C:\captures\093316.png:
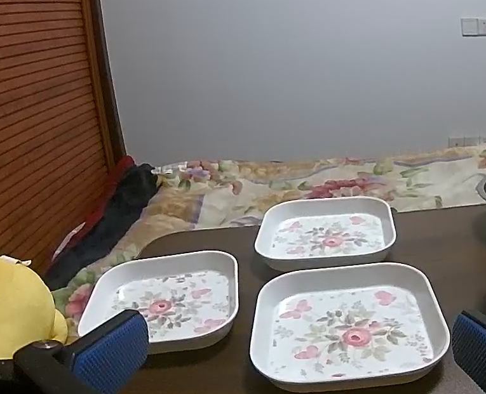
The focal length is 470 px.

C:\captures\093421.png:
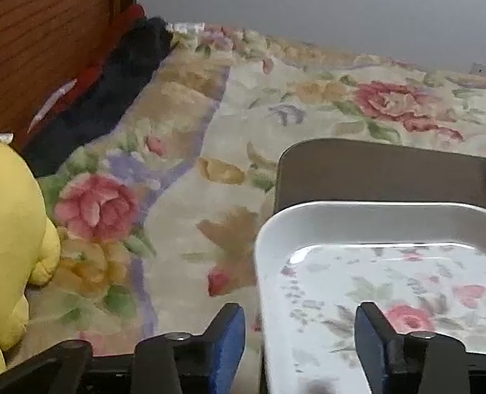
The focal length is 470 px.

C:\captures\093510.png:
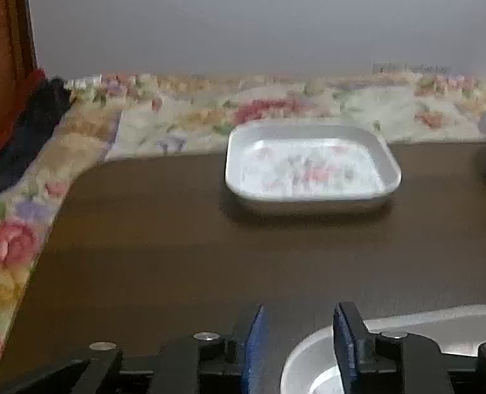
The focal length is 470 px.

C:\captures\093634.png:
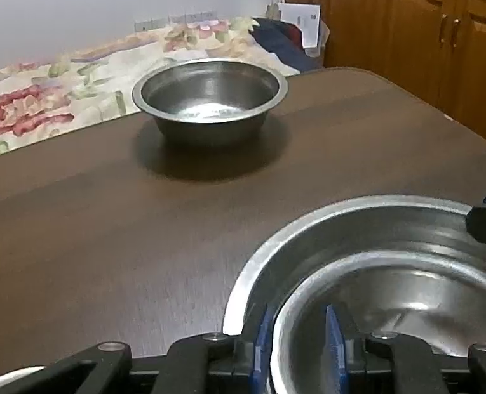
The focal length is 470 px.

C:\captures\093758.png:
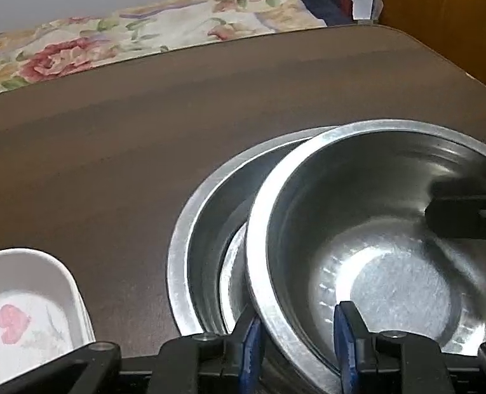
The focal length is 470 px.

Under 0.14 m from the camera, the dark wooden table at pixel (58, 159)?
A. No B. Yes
A. No
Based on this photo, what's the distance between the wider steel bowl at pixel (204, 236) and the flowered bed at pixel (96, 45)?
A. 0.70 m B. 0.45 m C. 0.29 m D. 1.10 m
D. 1.10 m
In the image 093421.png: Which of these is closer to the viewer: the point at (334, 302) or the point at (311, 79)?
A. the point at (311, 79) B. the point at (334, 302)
B. the point at (334, 302)
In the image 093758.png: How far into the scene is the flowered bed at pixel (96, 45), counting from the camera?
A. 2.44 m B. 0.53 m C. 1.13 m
C. 1.13 m
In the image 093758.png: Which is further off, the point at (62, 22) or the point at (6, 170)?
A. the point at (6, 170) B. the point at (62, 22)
B. the point at (62, 22)
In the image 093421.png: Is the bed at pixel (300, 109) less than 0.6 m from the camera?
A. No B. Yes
A. No
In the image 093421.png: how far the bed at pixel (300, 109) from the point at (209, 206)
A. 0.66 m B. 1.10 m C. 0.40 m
C. 0.40 m
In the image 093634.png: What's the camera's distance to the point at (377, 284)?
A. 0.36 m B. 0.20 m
B. 0.20 m
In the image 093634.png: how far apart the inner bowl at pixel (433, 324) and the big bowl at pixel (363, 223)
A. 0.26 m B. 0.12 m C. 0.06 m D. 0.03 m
C. 0.06 m
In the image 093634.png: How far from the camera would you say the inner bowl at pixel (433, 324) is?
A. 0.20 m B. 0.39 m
A. 0.20 m
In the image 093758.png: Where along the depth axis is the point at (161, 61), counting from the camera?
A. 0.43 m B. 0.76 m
A. 0.43 m
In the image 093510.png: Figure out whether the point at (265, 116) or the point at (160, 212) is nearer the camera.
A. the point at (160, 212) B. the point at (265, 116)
A. the point at (160, 212)
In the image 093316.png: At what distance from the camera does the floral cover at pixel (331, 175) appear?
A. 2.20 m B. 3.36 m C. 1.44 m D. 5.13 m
C. 1.44 m
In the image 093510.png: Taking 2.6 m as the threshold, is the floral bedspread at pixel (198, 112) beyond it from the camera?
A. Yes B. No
B. No
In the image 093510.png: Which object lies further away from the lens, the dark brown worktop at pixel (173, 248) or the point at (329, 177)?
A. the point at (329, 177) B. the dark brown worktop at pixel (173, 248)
A. the point at (329, 177)
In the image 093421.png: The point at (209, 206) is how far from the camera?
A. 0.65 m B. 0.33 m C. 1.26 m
A. 0.65 m
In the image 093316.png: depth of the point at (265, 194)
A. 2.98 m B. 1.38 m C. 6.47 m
B. 1.38 m
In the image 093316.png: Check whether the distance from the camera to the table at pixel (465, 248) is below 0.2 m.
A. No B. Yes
A. No
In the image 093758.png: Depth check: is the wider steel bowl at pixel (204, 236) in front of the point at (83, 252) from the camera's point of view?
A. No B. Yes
B. Yes
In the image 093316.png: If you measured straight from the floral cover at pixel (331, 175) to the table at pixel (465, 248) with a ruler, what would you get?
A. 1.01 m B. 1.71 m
A. 1.01 m
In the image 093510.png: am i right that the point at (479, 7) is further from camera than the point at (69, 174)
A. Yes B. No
A. Yes
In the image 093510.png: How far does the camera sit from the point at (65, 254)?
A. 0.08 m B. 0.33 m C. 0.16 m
B. 0.33 m
